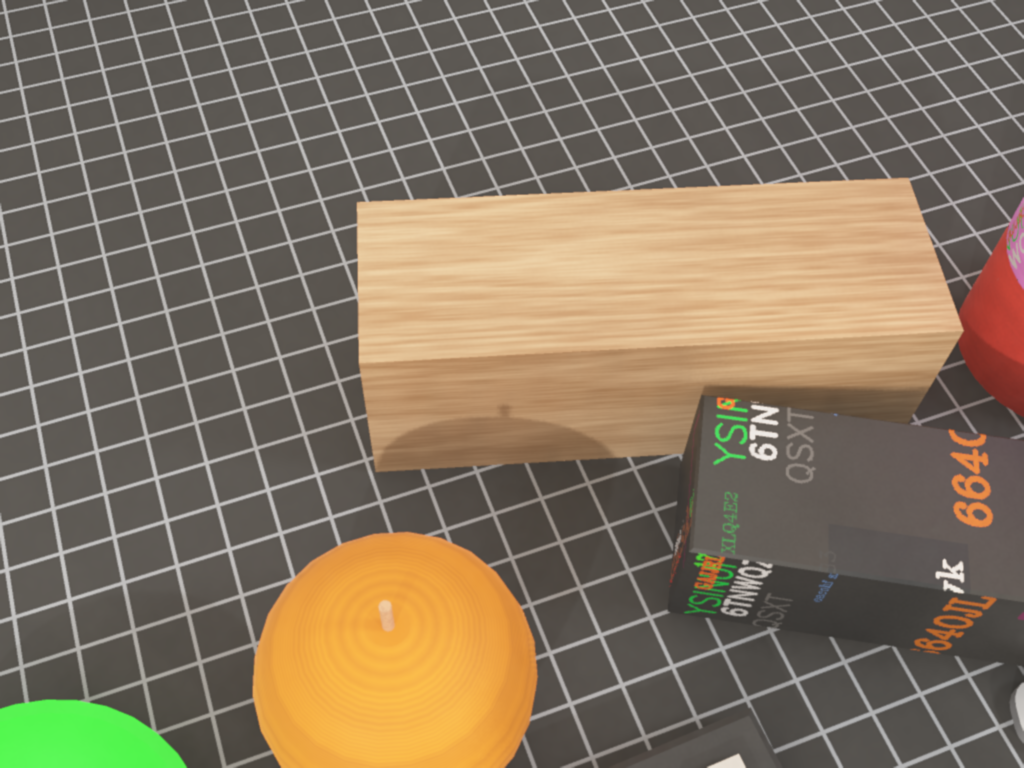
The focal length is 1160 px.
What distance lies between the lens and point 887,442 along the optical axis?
28.6cm

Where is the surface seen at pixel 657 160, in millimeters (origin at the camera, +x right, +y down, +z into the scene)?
(49, -75, 389)

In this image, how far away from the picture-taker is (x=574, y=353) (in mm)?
281

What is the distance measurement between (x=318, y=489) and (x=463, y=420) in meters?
0.048

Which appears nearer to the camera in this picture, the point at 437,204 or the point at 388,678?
the point at 388,678

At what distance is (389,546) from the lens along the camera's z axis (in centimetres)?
25.2

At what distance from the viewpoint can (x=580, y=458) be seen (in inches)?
12.79

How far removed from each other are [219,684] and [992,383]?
23.1 centimetres

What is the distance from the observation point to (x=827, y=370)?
29.7cm

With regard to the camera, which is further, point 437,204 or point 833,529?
point 437,204

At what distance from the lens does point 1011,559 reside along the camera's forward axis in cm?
27.0

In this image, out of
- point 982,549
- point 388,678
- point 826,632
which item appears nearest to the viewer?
point 388,678

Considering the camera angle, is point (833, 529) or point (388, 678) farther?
point (833, 529)

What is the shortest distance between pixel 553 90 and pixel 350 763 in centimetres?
25.4

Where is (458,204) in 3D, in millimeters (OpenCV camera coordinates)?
(-14, -47, 305)

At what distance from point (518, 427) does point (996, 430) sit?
0.140 meters

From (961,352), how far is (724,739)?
5.85 inches

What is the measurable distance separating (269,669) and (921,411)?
0.660 feet

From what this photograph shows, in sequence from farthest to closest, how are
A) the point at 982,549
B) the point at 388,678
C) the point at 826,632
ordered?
the point at 826,632, the point at 982,549, the point at 388,678

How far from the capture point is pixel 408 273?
0.958 ft

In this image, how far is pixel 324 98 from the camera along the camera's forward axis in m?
0.401

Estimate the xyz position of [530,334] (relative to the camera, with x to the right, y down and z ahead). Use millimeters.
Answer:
(5, -12, 282)

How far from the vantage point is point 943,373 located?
1.131 ft
